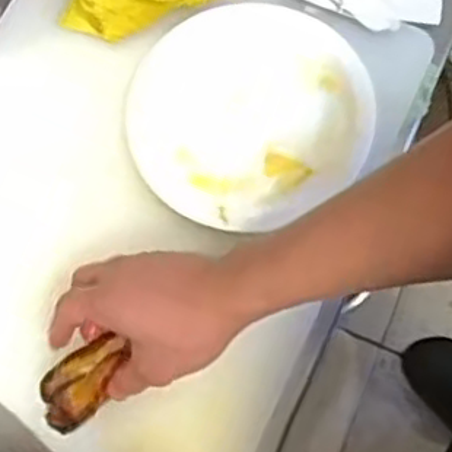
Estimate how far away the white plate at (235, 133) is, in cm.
68.4
